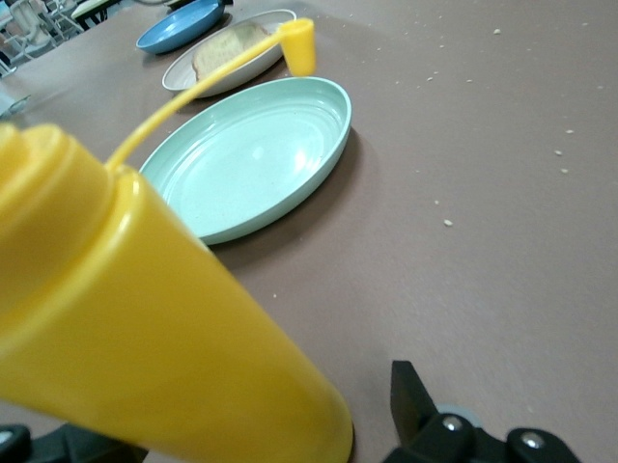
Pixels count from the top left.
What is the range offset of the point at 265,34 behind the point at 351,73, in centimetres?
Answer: 12.7 centimetres
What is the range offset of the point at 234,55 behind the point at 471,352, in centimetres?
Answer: 32.6 centimetres
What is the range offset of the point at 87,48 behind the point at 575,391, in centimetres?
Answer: 93.9 centimetres
